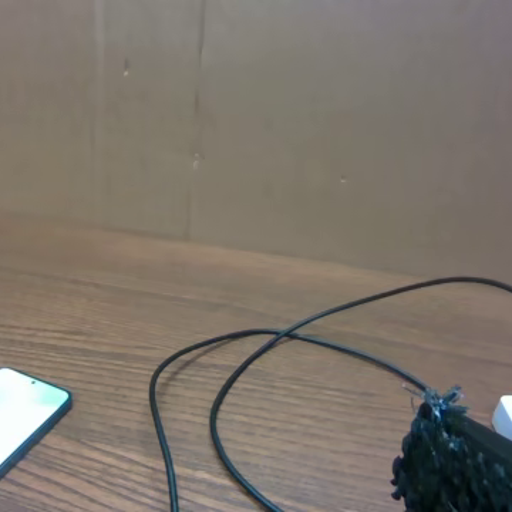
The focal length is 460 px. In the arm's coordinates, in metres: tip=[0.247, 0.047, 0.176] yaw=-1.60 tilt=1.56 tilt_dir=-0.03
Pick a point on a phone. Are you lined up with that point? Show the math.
Phone: pixel (17, 404)
Going straight down, the gripper lands: below the picture
Gap right in the picture ≈ -0.119 m
Gap up in the picture ≈ 0.191 m
Picture right, in the arm's axes = (cos(yaw), sin(yaw)) = (cos(-1.60), sin(-1.60)) = (-0.029, -1.000)
Picture up, in the arm's axes = (-sin(yaw), cos(yaw)) = (1.000, -0.029)
Move = gap right × picture right + gap up × picture up = -0.119 × (-0.029, -1.000) + 0.191 × (1.000, -0.029) = (0.194, 0.113) m
New position = tip + move = (0.247, 0.047) + (0.194, 0.113) = (0.441, 0.160) m
Distance to move = √(0.194² + 0.113²) = 0.225 m
Lined up (within 0.02 m)? 0.225 ≥ 0.02, so no
